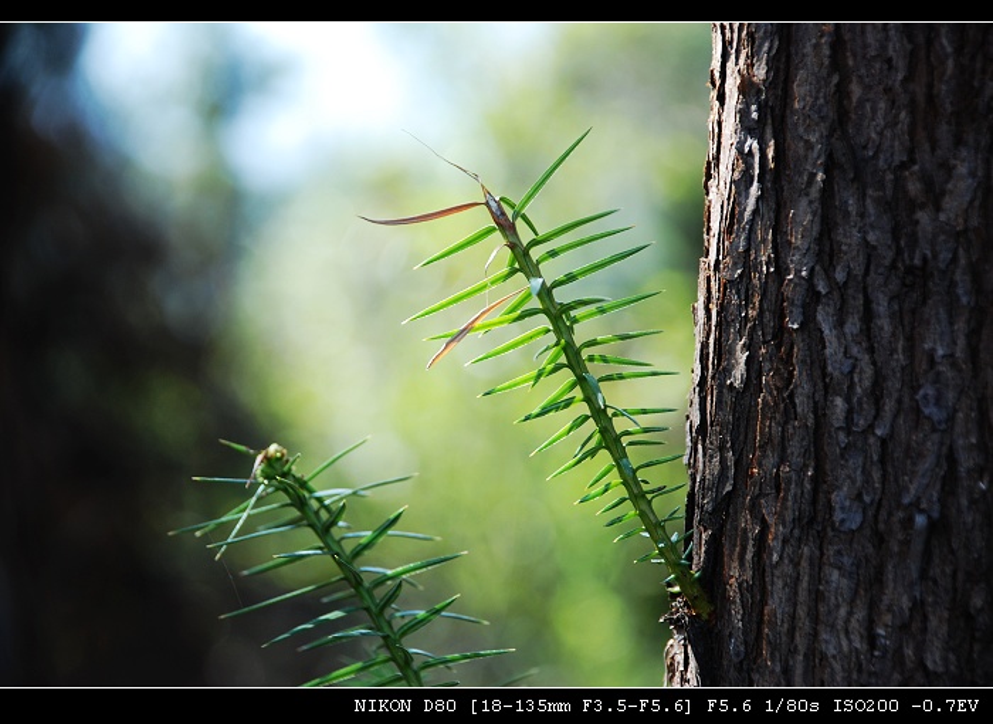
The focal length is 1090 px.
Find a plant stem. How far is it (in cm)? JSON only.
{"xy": [602, 412], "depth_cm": 34.5}
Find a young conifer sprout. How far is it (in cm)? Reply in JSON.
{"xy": [575, 365], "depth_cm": 34.1}
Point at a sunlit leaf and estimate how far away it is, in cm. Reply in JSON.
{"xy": [424, 216], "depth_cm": 33.5}
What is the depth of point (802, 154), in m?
0.333
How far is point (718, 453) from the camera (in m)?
0.353
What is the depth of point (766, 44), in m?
0.339
